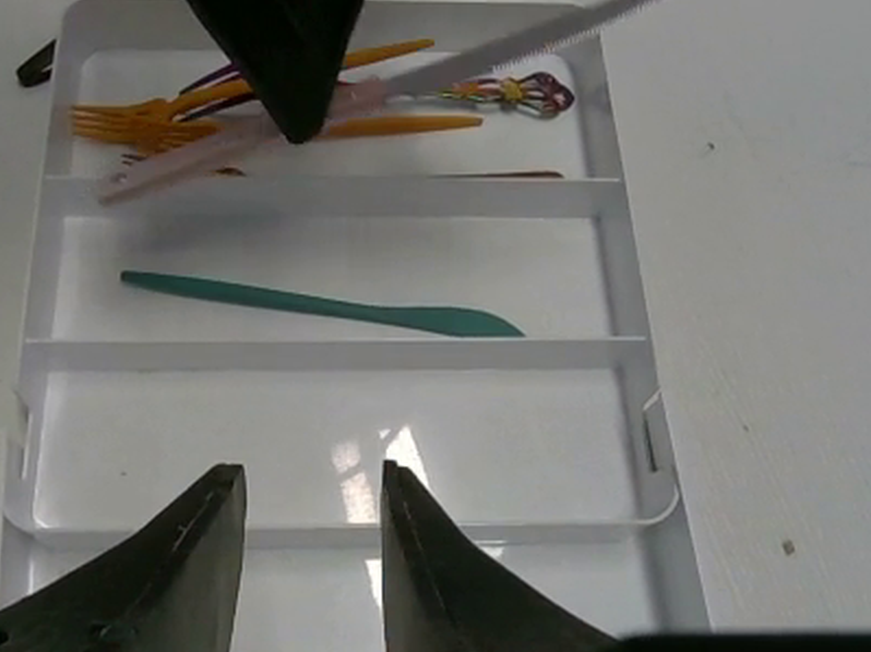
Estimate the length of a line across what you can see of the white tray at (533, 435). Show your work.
True size ≈ 27.2 cm
Opposite edges: (20, 374), (667, 441)
Size in pixels = sqrt((667 - 20)^2 + (441 - 374)^2) = 650 px
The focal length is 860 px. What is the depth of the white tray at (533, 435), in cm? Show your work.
Depth = focal length * true size / size in pixels = 860 * 27.2 / 650 = 36.0 cm
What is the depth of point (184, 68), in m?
0.44
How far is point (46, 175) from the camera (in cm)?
38.8
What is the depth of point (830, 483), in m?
0.38
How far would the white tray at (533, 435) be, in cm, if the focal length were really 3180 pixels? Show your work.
Depth = focal length * true size / size in pixels = 3180 * 27.2 / 650 = 133.1 cm
